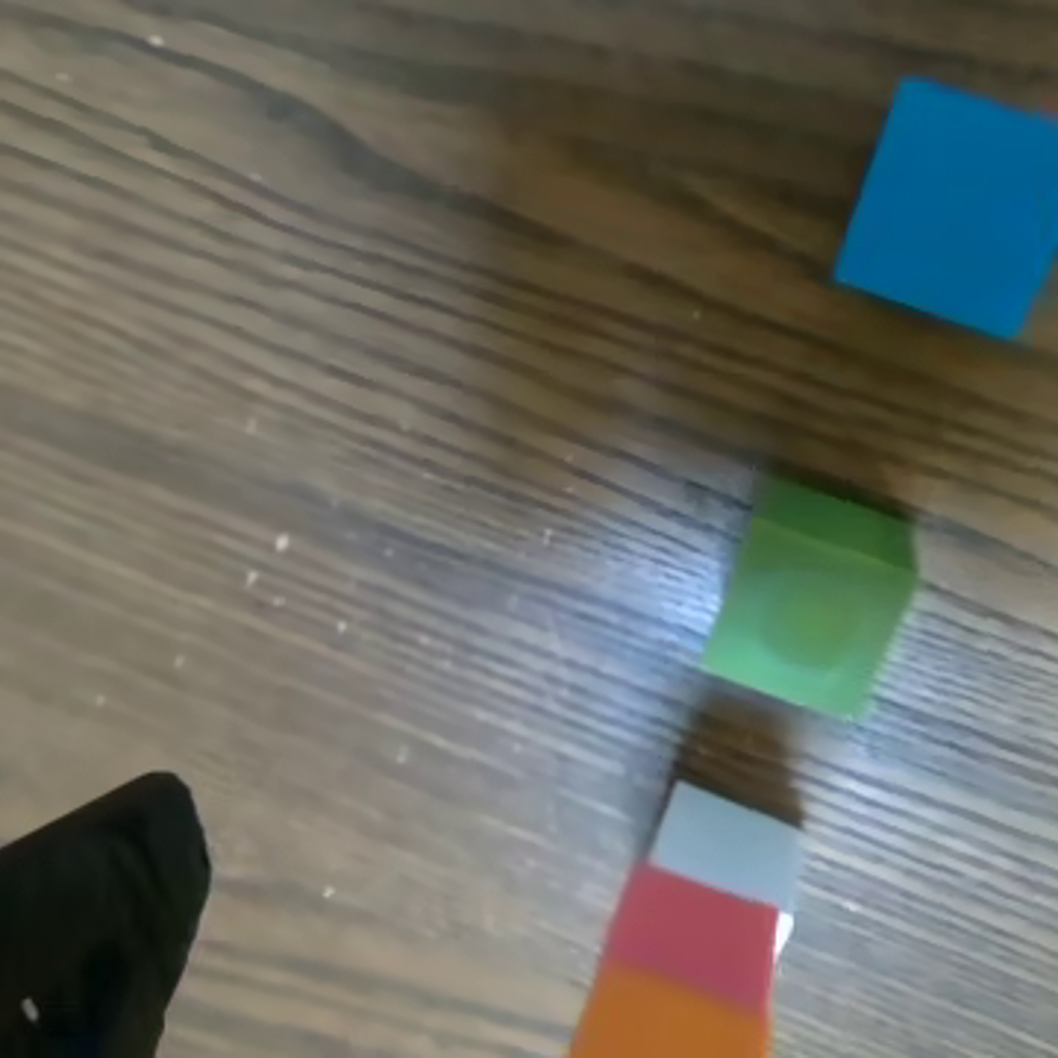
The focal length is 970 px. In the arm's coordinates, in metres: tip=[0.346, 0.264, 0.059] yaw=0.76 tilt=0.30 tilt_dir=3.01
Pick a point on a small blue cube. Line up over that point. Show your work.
Small blue cube: at (983, 166)
Where the gripper would land: (720, 661)
Gap right in the picture ≈ 0.031 m
Gap up in the picture ≈ 0.070 m
Picture right, in the arm's axes = (cos(yaw), sin(yaw)) = (cos(0.76), sin(0.76)) = (0.725, 0.689)
Picture up, in the arm's axes = (-sin(yaw), cos(yaw)) = (-0.689, 0.725)
Move = gap right × picture right + gap up × picture up = 0.031 × (0.725, 0.689) + 0.070 × (-0.689, 0.725) = (-0.026, 0.072) m
Target = tip + move = (0.346, 0.264) + (-0.026, 0.072) = (0.320, 0.336) m
Distance to move = √((-0.026)² + 0.072²) = 0.077 m
Lined up before the move (within 0.02 m)? 0.077 ≥ 0.02, so no
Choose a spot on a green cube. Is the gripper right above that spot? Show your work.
Green cube: at (824, 577)
Where the gripper would land: (720, 661)
Gap right in the picture ≈ 0.014 m
Gap up in the picture ≈ 0.015 m
Picture right, in the arm's axes = (cos(yaw), sin(yaw)) = (cos(0.76), sin(0.76)) = (0.725, 0.689)
Picture up, in the arm's axes = (-sin(yaw), cos(yaw)) = (-0.689, 0.725)
Move = gap right × picture right + gap up × picture up = 0.014 × (0.725, 0.689) + 0.015 × (-0.689, 0.725) = (0.000, 0.021) m
Target = tip + move = (0.346, 0.264) + (0.000, 0.021) = (0.346, 0.285) m
Distance to move = √(0.000² + 0.021²) = 0.021 m
Lined up (within 0.02 m)? 0.021 ≥ 0.02, so no
